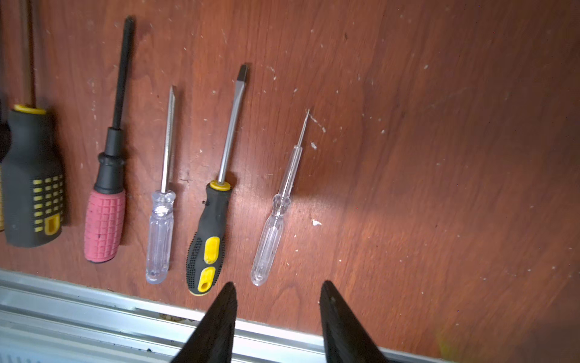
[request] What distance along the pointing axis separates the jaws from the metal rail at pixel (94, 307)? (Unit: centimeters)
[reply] Approx. 5.9 cm.
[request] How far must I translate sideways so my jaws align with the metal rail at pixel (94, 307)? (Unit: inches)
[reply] Left by 6.8 in.
